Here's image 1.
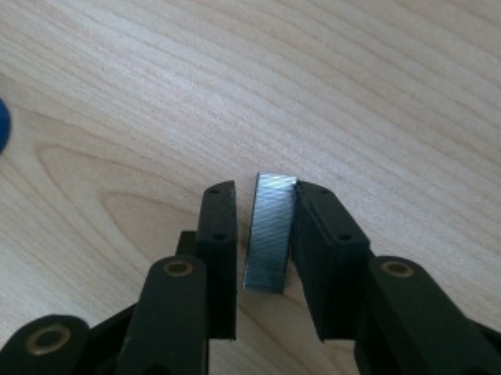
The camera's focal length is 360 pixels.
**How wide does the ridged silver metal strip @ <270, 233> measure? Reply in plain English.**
The ridged silver metal strip @ <270, 233> measures 0.4 inches across.

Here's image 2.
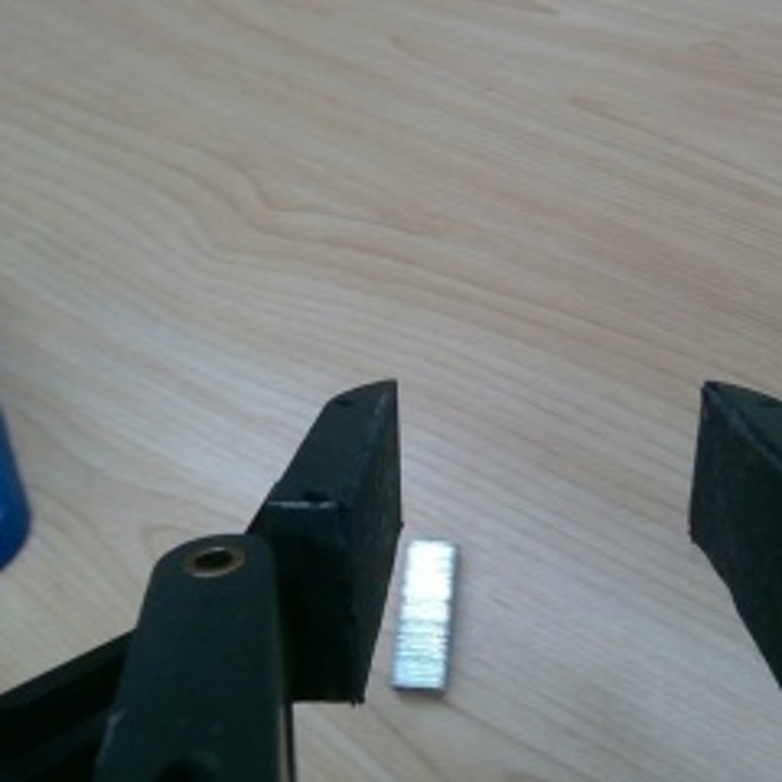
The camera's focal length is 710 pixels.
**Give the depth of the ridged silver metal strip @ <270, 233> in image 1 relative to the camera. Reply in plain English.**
The ridged silver metal strip @ <270, 233> in image 1 has a depth from the camera of 3.7 inches.

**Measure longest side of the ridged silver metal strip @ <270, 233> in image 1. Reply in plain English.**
The longest visible dimension of the ridged silver metal strip @ <270, 233> in image 1 is 1.4 inches.

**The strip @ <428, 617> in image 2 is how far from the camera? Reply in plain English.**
The photo places the strip @ <428, 617> in image 2 at a depth of 6.7 inches.

